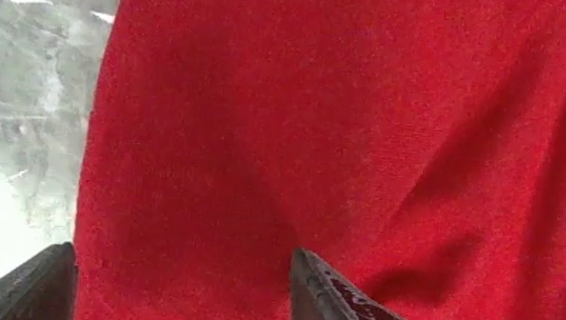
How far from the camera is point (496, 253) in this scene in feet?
0.639

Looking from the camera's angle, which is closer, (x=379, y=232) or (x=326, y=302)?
(x=326, y=302)

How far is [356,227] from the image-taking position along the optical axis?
17.7 cm

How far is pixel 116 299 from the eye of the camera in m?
0.166

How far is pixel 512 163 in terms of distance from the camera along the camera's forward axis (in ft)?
0.608

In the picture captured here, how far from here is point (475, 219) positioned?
7.37 inches

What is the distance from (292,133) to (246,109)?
0.045ft

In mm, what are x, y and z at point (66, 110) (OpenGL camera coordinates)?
(-59, 13, -161)

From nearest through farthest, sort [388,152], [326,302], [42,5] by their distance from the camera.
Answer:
[326,302] → [42,5] → [388,152]

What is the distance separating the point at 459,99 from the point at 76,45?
0.104 m

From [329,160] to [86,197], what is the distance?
65 millimetres

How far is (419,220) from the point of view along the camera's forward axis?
0.611 ft

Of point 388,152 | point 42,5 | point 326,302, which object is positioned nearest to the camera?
point 326,302

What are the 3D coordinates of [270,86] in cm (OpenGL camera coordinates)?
(-0.4, 1.8, -15.7)

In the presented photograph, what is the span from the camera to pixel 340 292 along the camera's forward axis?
0.369ft

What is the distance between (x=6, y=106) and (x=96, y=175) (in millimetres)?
31

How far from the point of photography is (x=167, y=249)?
164 millimetres

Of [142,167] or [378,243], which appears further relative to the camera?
[378,243]

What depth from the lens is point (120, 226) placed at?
161 mm

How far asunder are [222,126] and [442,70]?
0.197ft

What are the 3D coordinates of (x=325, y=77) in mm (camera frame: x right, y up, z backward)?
(10, 21, -159)

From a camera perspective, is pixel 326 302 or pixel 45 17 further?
pixel 45 17
